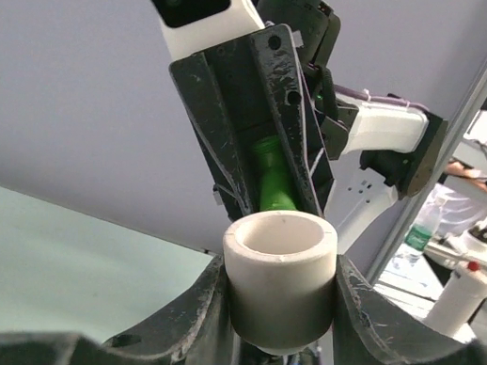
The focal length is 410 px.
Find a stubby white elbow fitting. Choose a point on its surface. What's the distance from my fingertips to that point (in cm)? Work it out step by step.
Where the fingertips would meet: pixel (284, 261), depth ≈ 14.9 cm
Stubby white elbow fitting: pixel (278, 243), depth ≈ 12.8 cm
Ahead = object depth − fingertip depth = 12.8 − 14.9 = -2.1 cm
Right of the fingertips ≈ -0.2 cm
Down from the fingertips ≈ -0.8 cm
Distance = √(ahead² + right² + down²) = √((-2.1)² + (-0.2)² + (-0.8)²) = 2.3 cm
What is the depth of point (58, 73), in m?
0.740
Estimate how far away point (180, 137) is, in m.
0.802
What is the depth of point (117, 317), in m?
0.582
